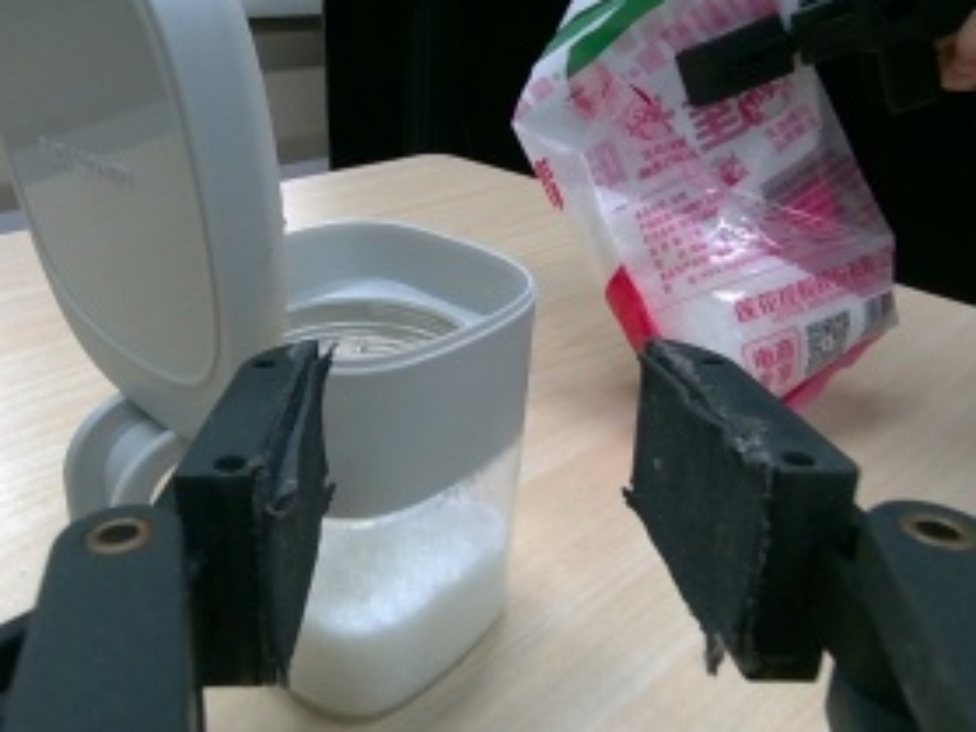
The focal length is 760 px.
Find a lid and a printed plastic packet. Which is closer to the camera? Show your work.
Lid: pixel (106, 26), depth ≈ 9.9 cm
Printed plastic packet: pixel (715, 194), depth ≈ 30.7 cm
Depths: 9.9 < 30.7
Closer to the camera: lid
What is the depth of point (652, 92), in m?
0.303
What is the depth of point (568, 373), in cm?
34.8
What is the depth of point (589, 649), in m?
0.210
